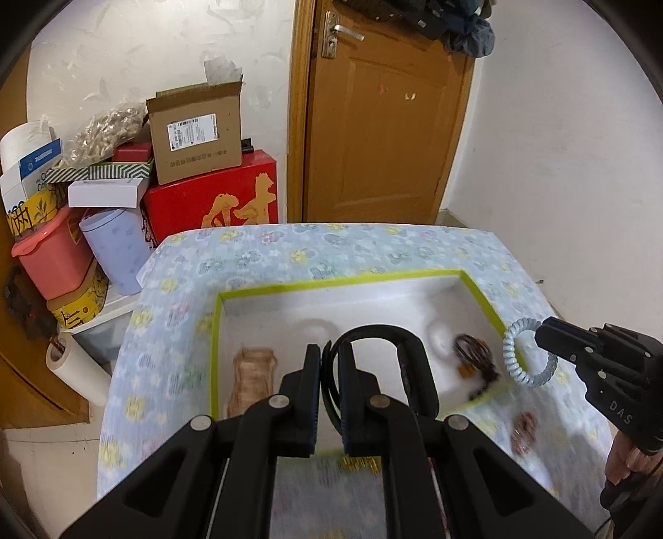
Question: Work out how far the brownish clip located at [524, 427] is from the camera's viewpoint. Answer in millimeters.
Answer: Approx. 168 millimeters.

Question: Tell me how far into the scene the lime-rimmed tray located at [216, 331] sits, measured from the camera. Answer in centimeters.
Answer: Approx. 20.0 centimeters.

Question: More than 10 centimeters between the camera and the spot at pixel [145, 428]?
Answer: Yes.

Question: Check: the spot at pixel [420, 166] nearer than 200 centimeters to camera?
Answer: Yes.

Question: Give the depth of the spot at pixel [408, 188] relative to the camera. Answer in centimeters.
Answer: Approx. 116.6 centimeters.

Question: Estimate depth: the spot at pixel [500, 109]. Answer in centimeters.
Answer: Approx. 81.6 centimeters.

